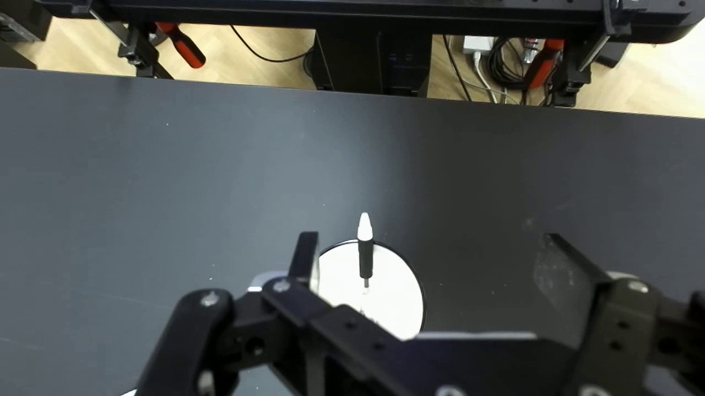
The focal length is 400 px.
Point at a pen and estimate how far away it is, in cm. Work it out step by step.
Location: (365, 258)
Opposite edges: (363, 213), (368, 279)
Size in pixels = sqrt((368 - 363)^2 + (279 - 213)^2) = 66 px
True size ≈ 5.0 cm
Depth = focal length * true size / size in pixels = 400 * 5.0 / 66 = 30.3 cm
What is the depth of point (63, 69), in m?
1.471
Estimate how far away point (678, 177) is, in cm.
37.3
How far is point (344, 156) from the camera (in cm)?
41.5
